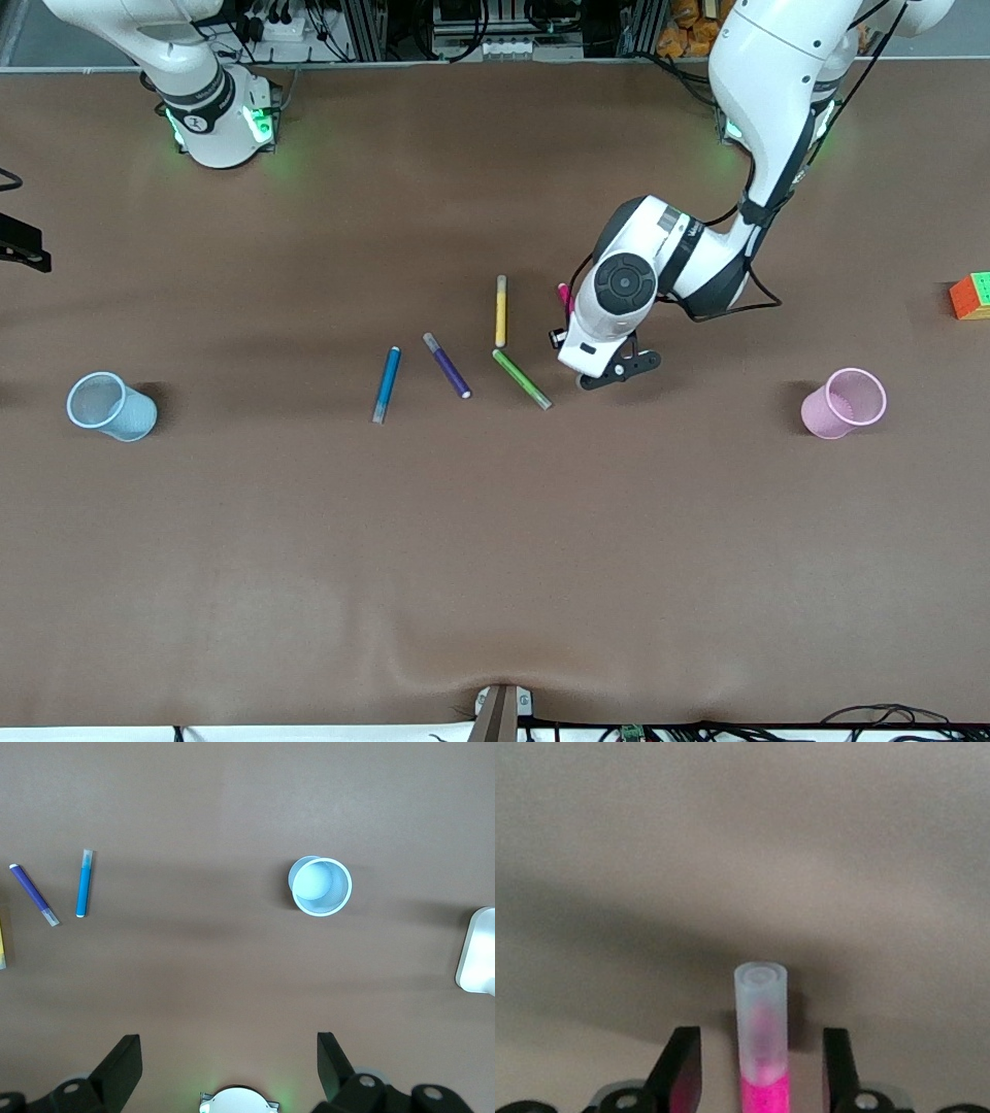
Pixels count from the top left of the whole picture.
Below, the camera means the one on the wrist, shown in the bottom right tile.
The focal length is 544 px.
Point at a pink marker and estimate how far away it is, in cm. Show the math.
Pixel: (764, 1095)
Edge pixels: (740, 1085), (789, 1084)
Span in the image = sqrt((789 - 740)**2 + (1085 - 1084)**2) = 49 px
Physical span ~ 1.5 cm
Depth = focal length * physical span / span in the image = 544 * 1.5 / 49 = 16.7 cm
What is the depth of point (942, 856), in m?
0.145
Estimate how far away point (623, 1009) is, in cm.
17.2
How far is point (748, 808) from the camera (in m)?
0.144
